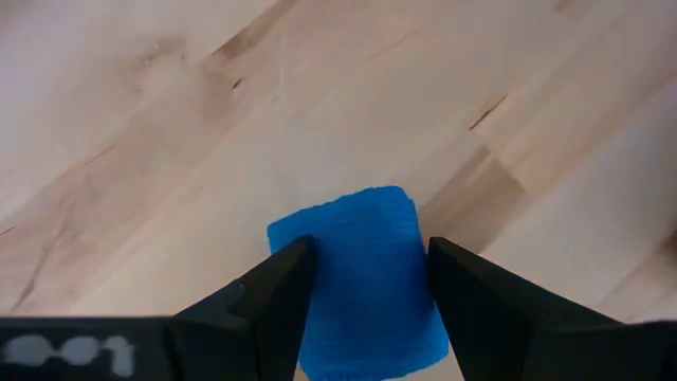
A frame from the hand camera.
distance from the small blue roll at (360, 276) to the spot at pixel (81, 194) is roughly 11.2 cm
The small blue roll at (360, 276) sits 10.4 cm from the camera.
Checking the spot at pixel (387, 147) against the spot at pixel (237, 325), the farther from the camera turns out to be the spot at pixel (387, 147).
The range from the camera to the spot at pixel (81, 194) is 13.1 cm.
